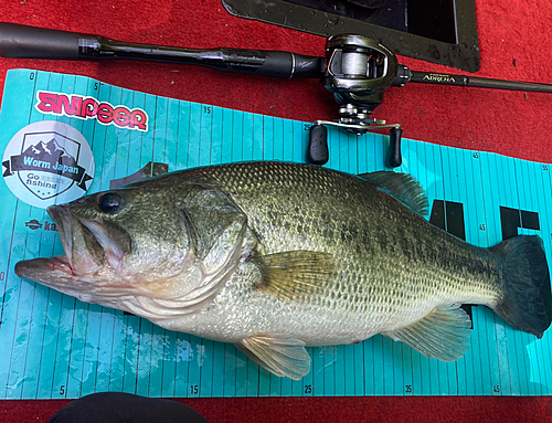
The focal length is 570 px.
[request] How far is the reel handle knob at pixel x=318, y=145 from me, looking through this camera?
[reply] ~51.8 cm
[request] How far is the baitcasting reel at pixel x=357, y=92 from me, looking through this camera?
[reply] ~50.4 cm
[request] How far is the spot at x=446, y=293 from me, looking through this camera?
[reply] ~47.1 cm
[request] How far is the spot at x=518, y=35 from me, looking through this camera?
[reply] ~66.8 cm
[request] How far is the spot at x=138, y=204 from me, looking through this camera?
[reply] ~39.4 cm
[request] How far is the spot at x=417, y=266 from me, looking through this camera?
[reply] ~45.3 cm
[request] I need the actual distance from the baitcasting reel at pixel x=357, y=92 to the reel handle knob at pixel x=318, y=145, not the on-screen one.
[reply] ~5.8 cm
